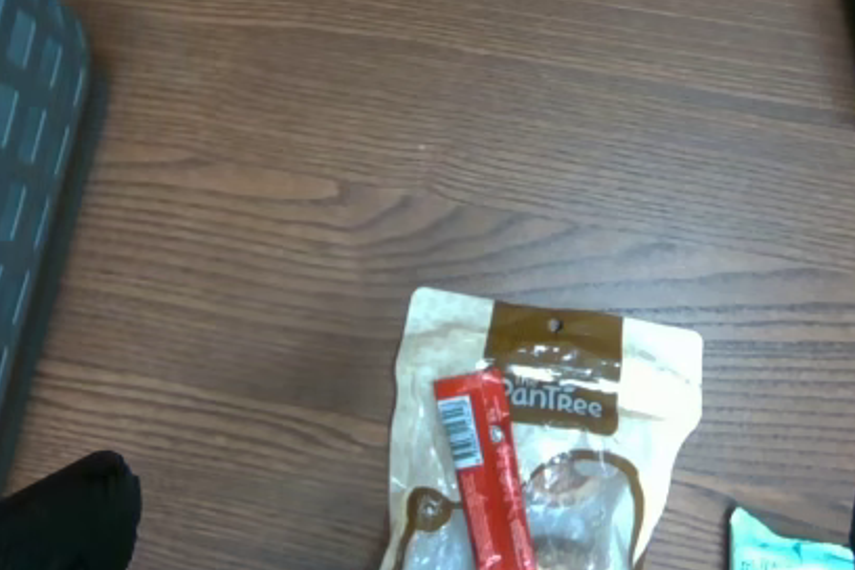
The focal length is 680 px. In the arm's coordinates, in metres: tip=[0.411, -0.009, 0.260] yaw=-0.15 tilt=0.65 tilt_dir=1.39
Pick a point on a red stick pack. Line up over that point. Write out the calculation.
Red stick pack: pixel (472, 397)
Going straight down, the gripper lands at: (469, 419)
Offset right in the image ≈ 0.001 m
Offset up in the image ≈ 0.010 m
Image right, in the arm's axes = (cos(yaw), sin(yaw)) = (cos(-0.15), sin(-0.15)) = (0.989, -0.149)
Image up, in the arm's axes = (-sin(yaw), cos(yaw)) = (0.149, 0.989)
Move = offset right · image right + offset up · image up = 0.001 · (0.989, -0.149) + 0.010 · (0.149, 0.989) = (0.002, 0.010) m
Goal = tip + move = (0.411, -0.009) + (0.002, 0.010) = (0.413, 0.001) m
Length of the move = √(0.002² + 0.010²) = 0.010 m
Lined up before the move (within 0.02 m)? 0.010 < 0.02, so yes
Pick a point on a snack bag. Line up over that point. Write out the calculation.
Snack bag: pixel (602, 371)
Going straight down, the gripper lands at: (469, 419)
Offset right in the image ≈ 0.066 m
Offset up in the image ≈ 0.023 m
Image right, in the arm's axes = (cos(yaw), sin(yaw)) = (cos(-0.15), sin(-0.15)) = (0.989, -0.149)
Image up, in the arm's axes = (-sin(yaw), cos(yaw)) = (0.149, 0.989)
Move = offset right · image right + offset up · image up = 0.066 · (0.989, -0.149) + 0.023 · (0.149, 0.989) = (0.069, 0.013) m
Goal = tip + move = (0.411, -0.009) + (0.069, 0.013) = (0.480, 0.004) m
Length of the move = √(0.069² + 0.013²) = 0.070 m
Lined up before the move (within 0.02 m)? 0.070 ≥ 0.02, so no
